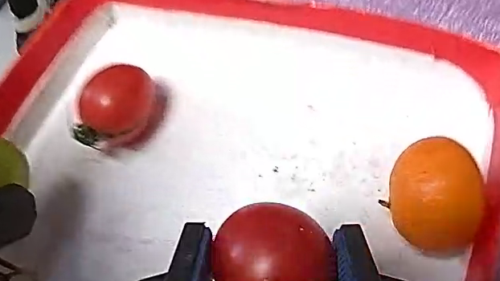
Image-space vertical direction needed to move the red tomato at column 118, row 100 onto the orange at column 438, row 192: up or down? Down
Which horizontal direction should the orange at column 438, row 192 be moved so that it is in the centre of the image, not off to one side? Left
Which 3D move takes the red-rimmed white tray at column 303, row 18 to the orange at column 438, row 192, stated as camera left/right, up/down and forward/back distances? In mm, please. 35 millimeters right; 62 millimeters down; 64 millimeters back
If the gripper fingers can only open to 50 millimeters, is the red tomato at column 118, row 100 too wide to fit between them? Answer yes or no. No
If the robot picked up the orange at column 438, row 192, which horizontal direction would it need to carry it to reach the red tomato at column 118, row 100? Left
